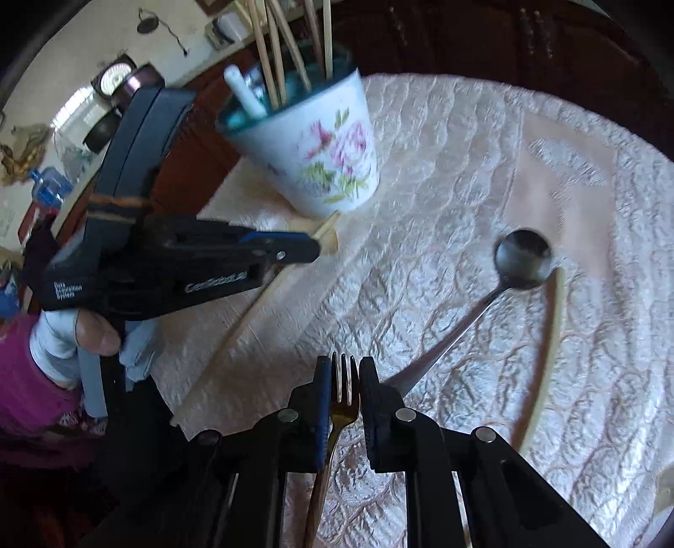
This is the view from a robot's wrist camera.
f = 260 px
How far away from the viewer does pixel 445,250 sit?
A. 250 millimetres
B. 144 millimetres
B.
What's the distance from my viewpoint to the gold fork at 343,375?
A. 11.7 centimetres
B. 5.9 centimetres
A.
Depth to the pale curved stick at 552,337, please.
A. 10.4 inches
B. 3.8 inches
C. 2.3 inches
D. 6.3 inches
B.
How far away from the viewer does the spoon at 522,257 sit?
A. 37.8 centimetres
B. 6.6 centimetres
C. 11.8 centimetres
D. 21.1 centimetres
C.
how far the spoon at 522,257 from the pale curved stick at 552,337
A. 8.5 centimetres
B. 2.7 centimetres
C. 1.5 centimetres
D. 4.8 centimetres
D.
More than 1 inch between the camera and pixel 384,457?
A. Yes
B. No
A.
